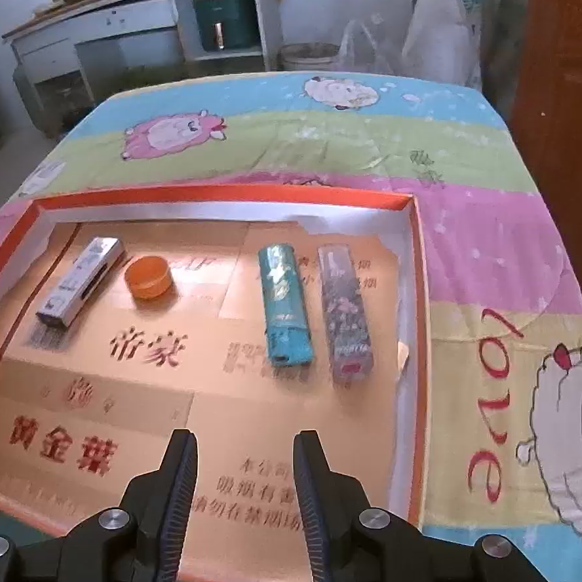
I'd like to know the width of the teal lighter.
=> Approximately 0.022 meters.
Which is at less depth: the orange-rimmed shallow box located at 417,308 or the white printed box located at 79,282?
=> The orange-rimmed shallow box.
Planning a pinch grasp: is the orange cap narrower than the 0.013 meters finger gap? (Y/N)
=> N.
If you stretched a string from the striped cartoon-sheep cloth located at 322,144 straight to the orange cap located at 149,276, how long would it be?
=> Approximately 0.206 meters.
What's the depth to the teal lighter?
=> Approximately 0.216 meters.
